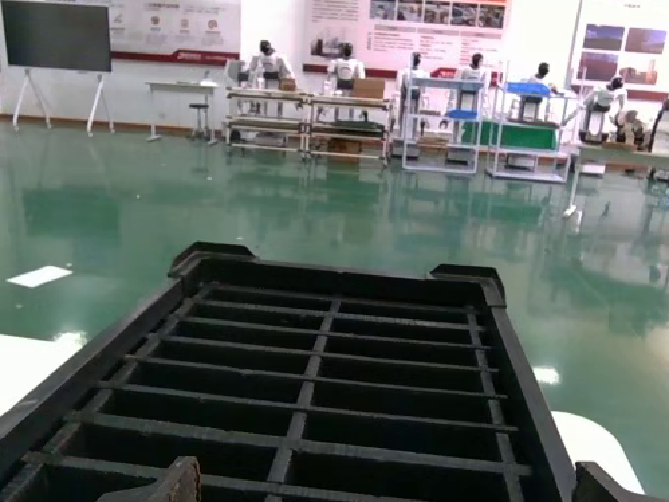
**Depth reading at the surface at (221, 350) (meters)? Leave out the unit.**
0.47

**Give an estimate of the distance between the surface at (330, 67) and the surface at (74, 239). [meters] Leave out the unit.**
4.96

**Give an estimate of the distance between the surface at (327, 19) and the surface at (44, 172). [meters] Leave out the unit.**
4.26

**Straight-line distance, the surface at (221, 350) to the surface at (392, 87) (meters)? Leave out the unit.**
7.44

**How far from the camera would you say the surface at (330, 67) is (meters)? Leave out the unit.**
7.40

